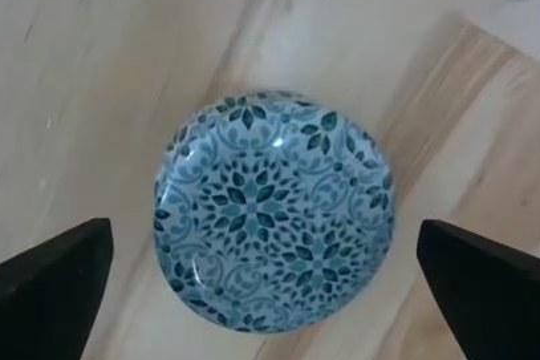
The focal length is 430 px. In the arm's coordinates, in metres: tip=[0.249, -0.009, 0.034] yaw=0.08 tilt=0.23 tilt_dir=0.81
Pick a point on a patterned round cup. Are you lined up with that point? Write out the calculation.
Patterned round cup: pixel (273, 185)
Spot straight below the gripper: (269, 237)
Gap right in the image ≈ -0.001 m
Gap up in the image ≈ 0.016 m
Image right, in the arm's axes = (cos(yaw), sin(yaw)) = (cos(0.08), sin(0.08)) = (0.997, 0.080)
Image up, in the arm's axes = (-sin(yaw), cos(yaw)) = (-0.080, 0.997)
Move = gap right · image right + gap up · image up = -0.001 · (0.997, 0.080) + 0.016 · (-0.080, 0.997) = (-0.002, 0.016) m
Goal = tip + move = (0.249, -0.009) + (-0.002, 0.016) = (0.247, 0.007) m
Length of the move = √((-0.002)² + 0.016²) = 0.016 m
Lined up (within 0.02 m)? 0.016 < 0.02, so yes
